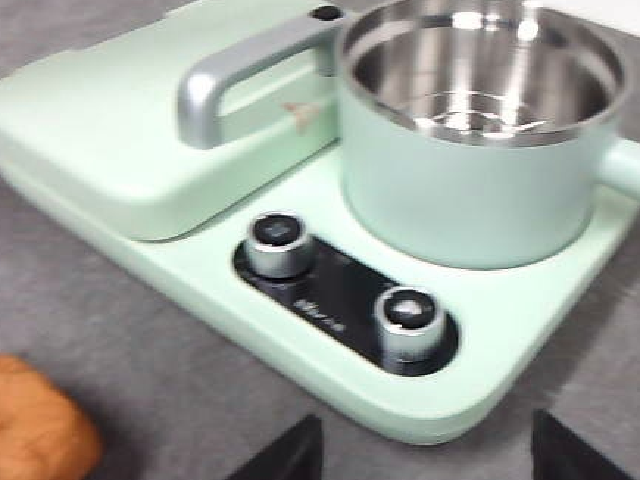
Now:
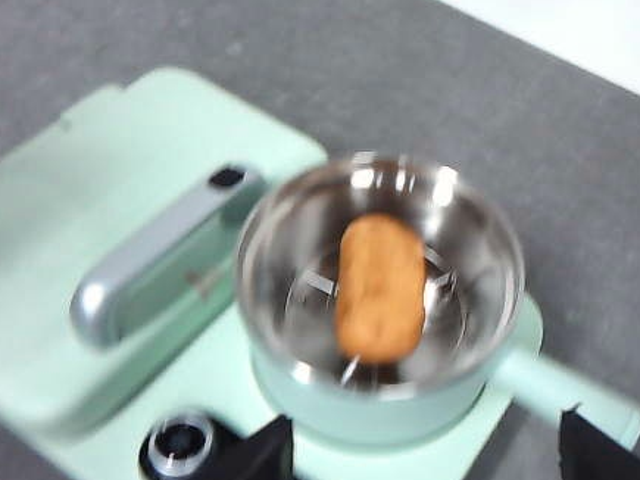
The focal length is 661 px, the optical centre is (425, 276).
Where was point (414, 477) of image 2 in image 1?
[517, 291]
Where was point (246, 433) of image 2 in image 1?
[340, 247]
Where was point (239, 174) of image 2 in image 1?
[338, 13]
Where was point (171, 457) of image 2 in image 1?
[268, 244]
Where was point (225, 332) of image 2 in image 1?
[318, 173]
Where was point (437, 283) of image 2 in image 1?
[534, 117]
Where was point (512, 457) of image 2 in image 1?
[615, 324]
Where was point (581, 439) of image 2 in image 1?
on the gripper
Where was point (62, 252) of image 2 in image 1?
[166, 87]
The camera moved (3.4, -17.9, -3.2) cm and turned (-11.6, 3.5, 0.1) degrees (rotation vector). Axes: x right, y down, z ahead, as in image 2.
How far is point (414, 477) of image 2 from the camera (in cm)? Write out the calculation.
Same point in image 1: (517, 291)
Lens distortion: small
Without the rotation = (517, 291) rotated by (11.6, -3.5, -0.1) degrees = (477, 156)
Shift in y = 156 - 477 = -321 px
Pixels from centre = 156 - 276 = -120 px
Depth = (focal length * move down - pixels from centre * move ahead) / shift = (661 * (-17.9) - (-120) * (-3.2)) / (-321) = (-11831.9 - 384) / (-321) = -12215.9 / (-321) = 38.1 cm
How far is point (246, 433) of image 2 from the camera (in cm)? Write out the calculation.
Same point in image 1: (340, 247)
Lens distortion: small
Without the rotation = (340, 247) rotated by (11.6, -3.5, -0.1) degrees = (295, 109)
Shift in y = 109 - 433 = -324 px
Pixels from centre = 109 - 276 = -167 px
Depth = (focal length * move down - pixels from centre * move ahead) / shift = (661 * (-17.9) - (-167) * (-3.2)) / (-324) = (-11831.9 - 534.4) / (-324) = -12366.3 / (-324) = 38.2 cm
